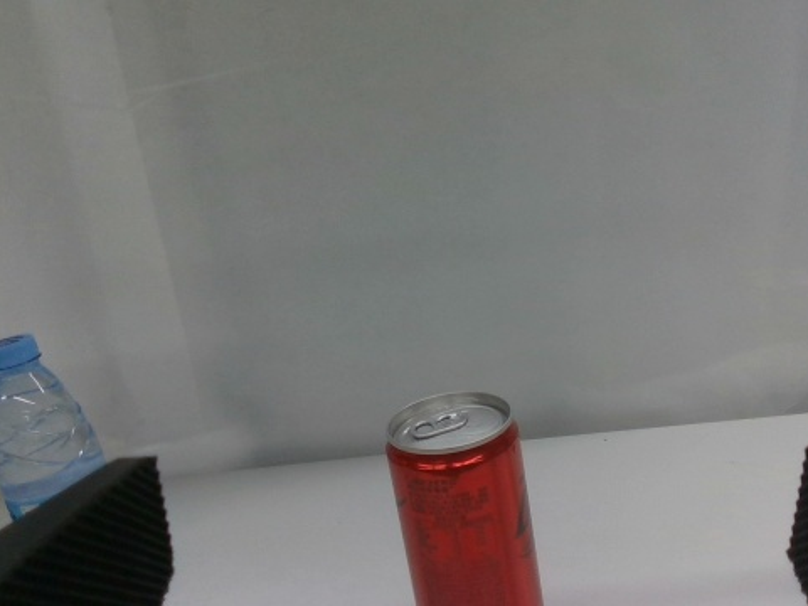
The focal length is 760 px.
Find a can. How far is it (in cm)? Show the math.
Location: (463, 502)
Edge pixels: (399, 513), (528, 494)
Size in pixels = √((528 − 399)² + (513 − 494)²) = 130 px
Real size ≈ 5.2 cm
Distance from the camera = focal length × real size ÷ size in pixels = 760 × 5.2 ÷ 130 = 30.4 cm
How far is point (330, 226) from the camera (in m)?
0.578
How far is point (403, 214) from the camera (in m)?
0.572
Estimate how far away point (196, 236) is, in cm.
58.3
